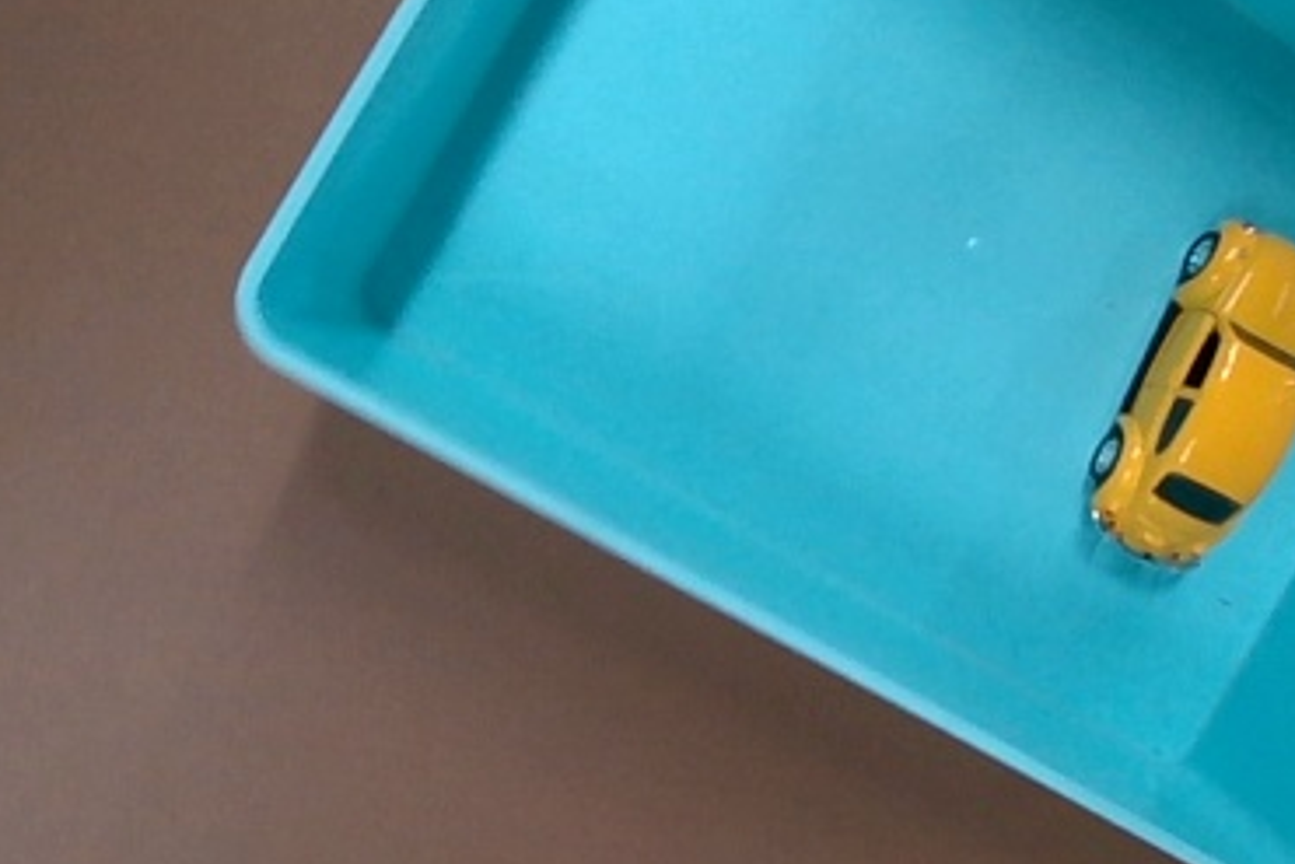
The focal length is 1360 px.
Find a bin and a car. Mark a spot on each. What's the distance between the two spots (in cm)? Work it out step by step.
Bin: pixel (810, 120), depth ~ 39.8 cm
Car: pixel (1212, 393), depth ~ 39.5 cm
Difference across the image ~ 14.2 cm
Depth difference = 39.8 - 39.5 = 0.3 cm
Total distance = sqrt(difference across the image**2 + depth difference**2) = sqrt(14.2**2 + 0.3**2) = 14.2 cm
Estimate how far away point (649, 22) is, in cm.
38.6
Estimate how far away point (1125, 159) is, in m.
0.421
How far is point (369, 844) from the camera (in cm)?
39.3
